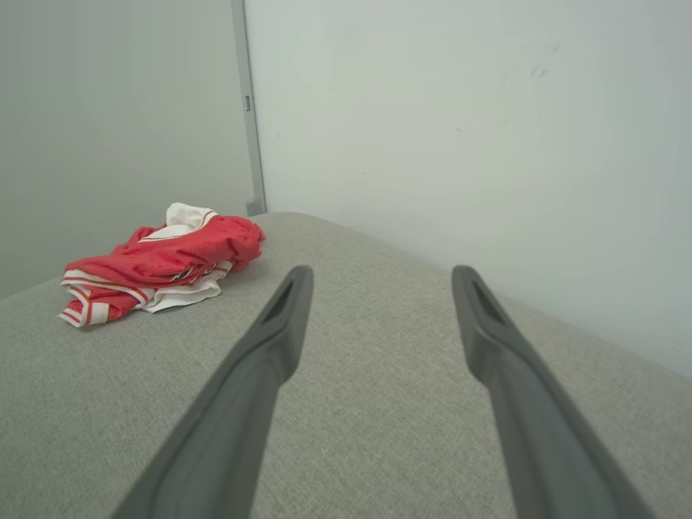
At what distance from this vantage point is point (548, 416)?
0.199 feet

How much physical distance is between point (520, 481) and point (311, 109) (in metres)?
0.84

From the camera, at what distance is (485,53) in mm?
491

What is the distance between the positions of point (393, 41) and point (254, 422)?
67.2cm

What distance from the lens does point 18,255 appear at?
2.412 feet

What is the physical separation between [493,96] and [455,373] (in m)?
0.42

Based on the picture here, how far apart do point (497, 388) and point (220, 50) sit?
98.2 cm

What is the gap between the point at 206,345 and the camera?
338mm

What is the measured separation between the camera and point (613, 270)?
0.45 meters

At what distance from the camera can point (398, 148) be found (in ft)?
2.16

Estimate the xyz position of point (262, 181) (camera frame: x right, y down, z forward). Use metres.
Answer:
(-0.241, -0.229, 1.051)

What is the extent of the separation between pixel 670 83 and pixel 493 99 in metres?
0.21

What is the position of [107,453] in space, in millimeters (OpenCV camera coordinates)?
(-167, 136, 256)

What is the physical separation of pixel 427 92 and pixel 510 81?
0.466 ft

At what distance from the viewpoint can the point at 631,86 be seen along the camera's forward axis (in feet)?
1.25

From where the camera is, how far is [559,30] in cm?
41.6

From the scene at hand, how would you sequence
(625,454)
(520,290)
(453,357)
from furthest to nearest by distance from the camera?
(520,290), (453,357), (625,454)

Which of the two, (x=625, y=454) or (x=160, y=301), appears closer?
(x=625, y=454)

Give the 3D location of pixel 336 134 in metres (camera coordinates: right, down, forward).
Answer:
(-0.019, -0.272, 0.766)

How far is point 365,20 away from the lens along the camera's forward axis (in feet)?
2.04

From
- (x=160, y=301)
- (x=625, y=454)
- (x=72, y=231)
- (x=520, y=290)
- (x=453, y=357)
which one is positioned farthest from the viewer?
(x=72, y=231)

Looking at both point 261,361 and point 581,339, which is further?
point 581,339
